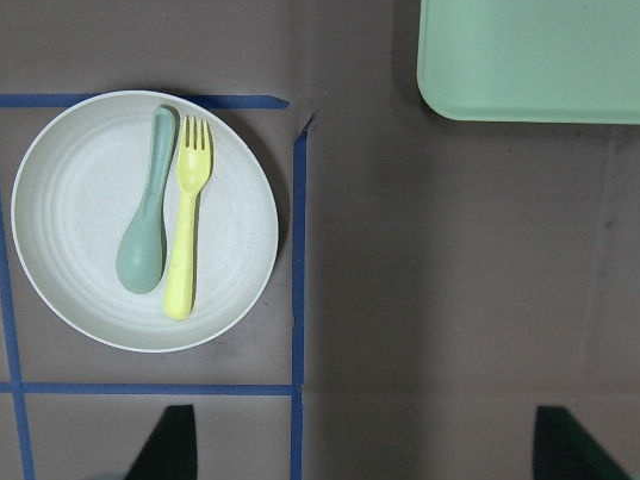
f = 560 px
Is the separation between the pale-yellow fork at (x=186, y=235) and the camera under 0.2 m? No.
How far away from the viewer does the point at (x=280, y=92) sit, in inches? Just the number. 16.7
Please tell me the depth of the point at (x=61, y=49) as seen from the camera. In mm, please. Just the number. 415
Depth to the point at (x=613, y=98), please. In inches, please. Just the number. 16.7
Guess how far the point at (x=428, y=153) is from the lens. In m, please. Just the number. 0.436
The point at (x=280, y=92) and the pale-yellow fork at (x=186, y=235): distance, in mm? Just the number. 133
